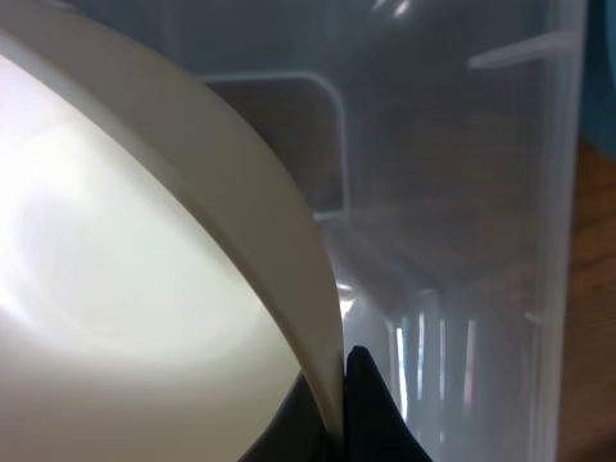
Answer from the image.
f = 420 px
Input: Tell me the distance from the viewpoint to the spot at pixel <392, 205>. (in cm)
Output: about 21.8 centimeters
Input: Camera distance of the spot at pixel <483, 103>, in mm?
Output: about 213 millimeters
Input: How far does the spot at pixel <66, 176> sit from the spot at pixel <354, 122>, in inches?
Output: about 5.0 inches
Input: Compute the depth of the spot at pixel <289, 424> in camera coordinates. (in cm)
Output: about 6.1 centimeters
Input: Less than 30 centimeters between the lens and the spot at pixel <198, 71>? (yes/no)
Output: yes
